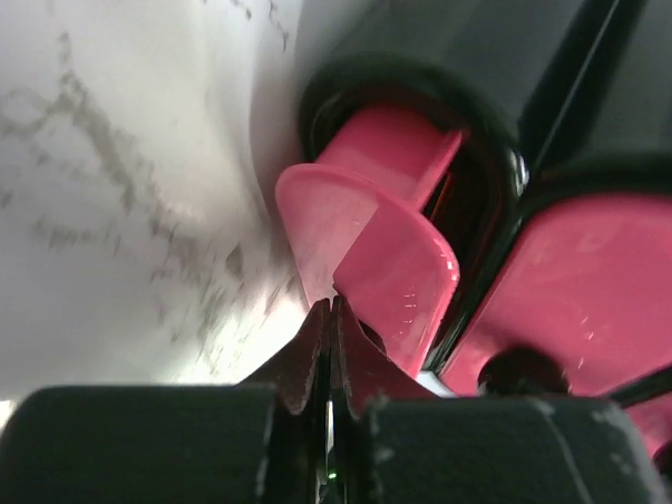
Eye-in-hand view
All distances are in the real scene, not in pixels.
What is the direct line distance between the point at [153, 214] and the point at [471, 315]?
4.3 inches
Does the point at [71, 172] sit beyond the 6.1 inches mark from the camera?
no
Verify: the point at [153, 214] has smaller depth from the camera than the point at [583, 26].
yes
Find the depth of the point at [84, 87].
2.5 inches
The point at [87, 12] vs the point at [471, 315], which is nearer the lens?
the point at [87, 12]
